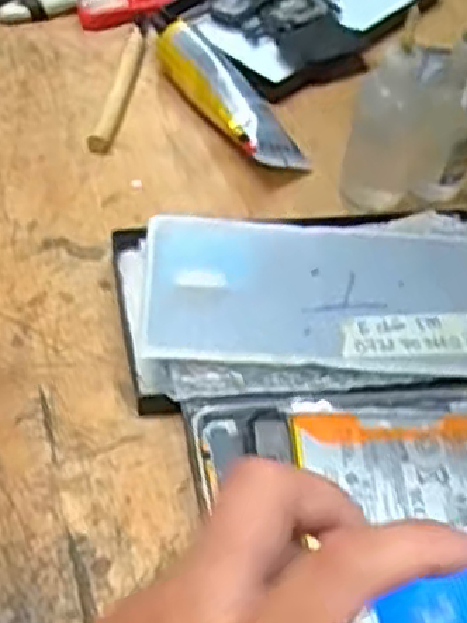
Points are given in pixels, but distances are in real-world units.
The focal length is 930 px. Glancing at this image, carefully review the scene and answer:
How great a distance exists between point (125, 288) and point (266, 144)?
118 millimetres

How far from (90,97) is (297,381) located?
0.227 m

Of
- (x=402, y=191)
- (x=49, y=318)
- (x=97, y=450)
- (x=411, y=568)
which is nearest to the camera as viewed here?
(x=411, y=568)

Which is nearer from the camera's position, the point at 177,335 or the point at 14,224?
the point at 177,335

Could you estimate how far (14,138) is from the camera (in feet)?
1.726

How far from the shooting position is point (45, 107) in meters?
0.540

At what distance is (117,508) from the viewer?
38.5cm

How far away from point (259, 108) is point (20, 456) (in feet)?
0.767

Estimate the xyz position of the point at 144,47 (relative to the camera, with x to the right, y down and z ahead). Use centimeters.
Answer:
(-5.2, -15.4, 57.6)

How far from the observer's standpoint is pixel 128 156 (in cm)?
52.5

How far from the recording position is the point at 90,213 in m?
0.491

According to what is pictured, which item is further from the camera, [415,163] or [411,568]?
[415,163]

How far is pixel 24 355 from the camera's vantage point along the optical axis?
0.432 meters

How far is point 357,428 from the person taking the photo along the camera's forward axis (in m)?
0.387

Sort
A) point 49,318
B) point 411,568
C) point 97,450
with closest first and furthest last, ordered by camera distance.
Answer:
point 411,568, point 97,450, point 49,318

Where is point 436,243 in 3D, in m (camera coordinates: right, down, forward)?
(0.099, -0.032, 0.456)

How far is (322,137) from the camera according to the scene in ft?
1.787

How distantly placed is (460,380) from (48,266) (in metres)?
0.206

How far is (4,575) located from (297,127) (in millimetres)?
310

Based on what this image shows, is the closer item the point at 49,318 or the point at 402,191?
the point at 49,318

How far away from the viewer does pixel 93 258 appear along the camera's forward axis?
0.472 m

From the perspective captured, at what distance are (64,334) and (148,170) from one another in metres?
0.122

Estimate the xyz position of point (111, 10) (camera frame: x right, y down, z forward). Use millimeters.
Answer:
(-72, -179, 591)
